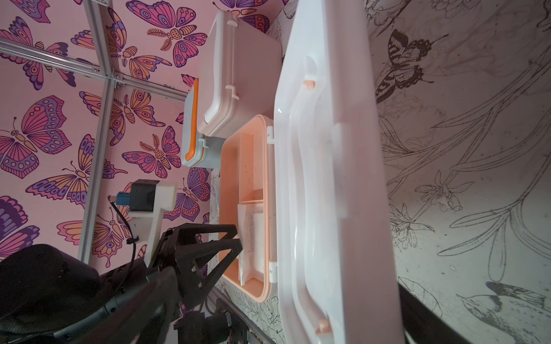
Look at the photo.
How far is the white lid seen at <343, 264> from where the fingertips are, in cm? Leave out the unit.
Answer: 4.9
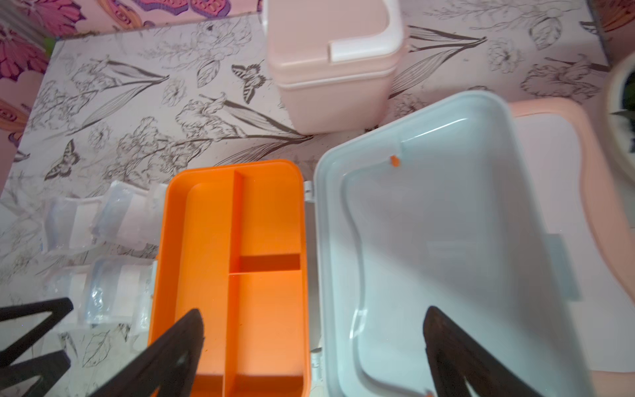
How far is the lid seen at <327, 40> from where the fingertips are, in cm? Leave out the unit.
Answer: 25.1
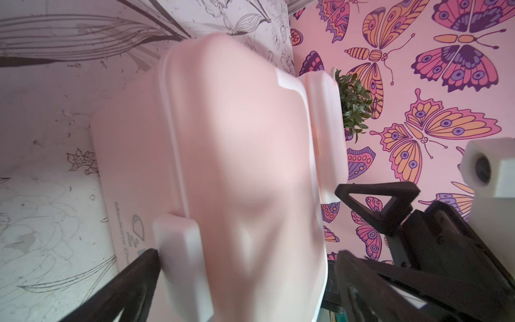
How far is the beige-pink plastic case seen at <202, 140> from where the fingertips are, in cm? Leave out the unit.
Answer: 6.3
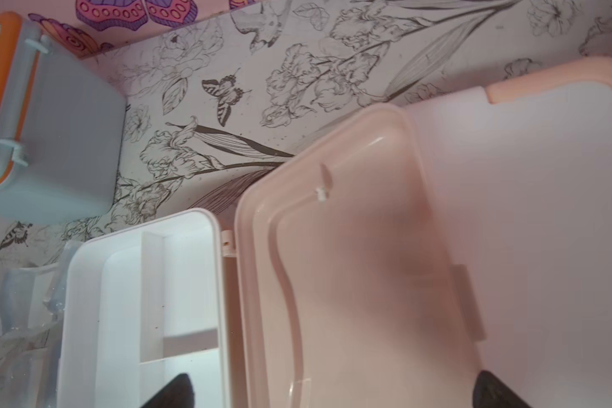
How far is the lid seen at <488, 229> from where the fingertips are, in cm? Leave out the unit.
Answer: 12.0
